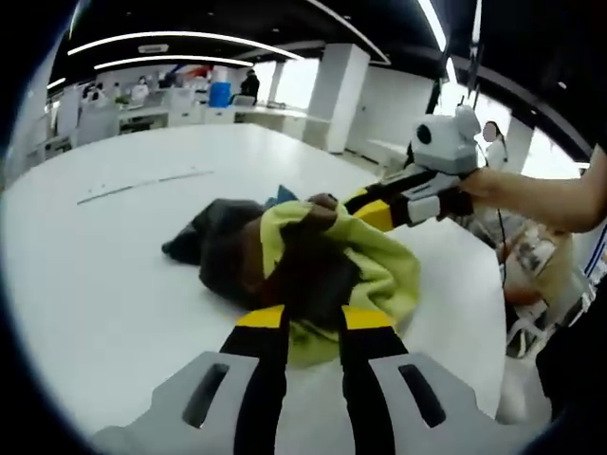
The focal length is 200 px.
Is it point (261, 352) or point (374, 155) that's closer to the camera? -> Point (261, 352) is nearer.
camera to point (373, 130) distance pls -> It's roughly 432.4cm from the lens.
How far is point (352, 114) from me, looking through this camera? -> Depth: 403.8cm.
What is the distance between the camera and point (214, 318)? -> Roughly 12.8cm.
Point (450, 282): less than 40cm from camera? Reply YES or NO. -> YES
Estimate the distance between the camera and point (436, 302). -> Looks like 19.2cm.
